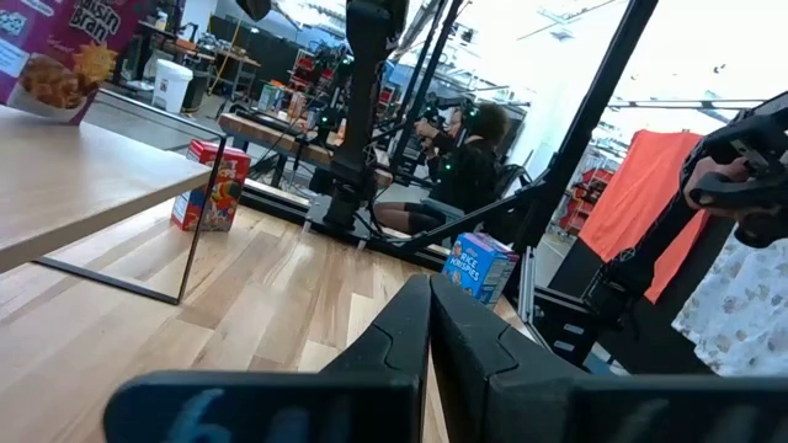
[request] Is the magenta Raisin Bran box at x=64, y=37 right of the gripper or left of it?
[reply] Pretty sure it's left.
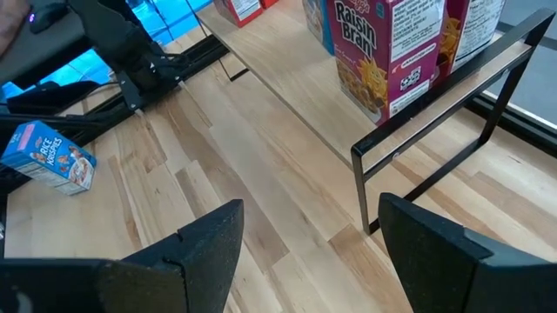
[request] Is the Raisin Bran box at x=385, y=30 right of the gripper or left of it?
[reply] Pretty sure it's right.
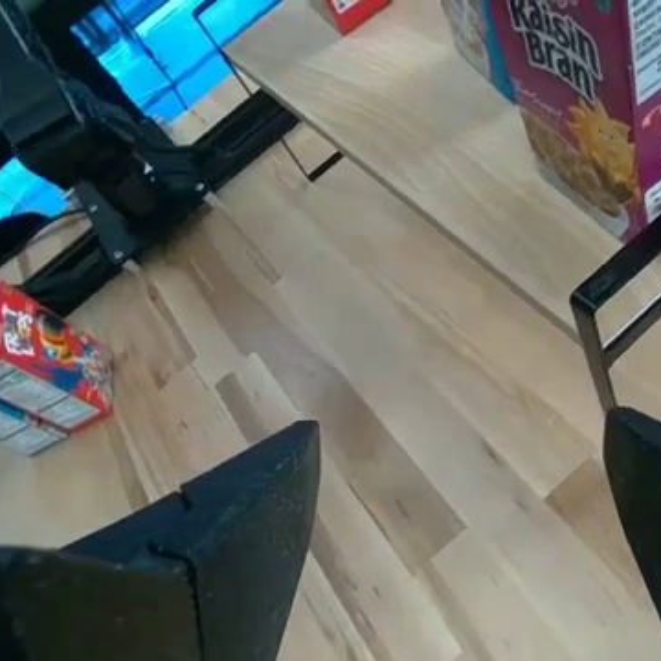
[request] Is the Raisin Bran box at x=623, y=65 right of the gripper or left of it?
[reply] Pretty sure it's right.
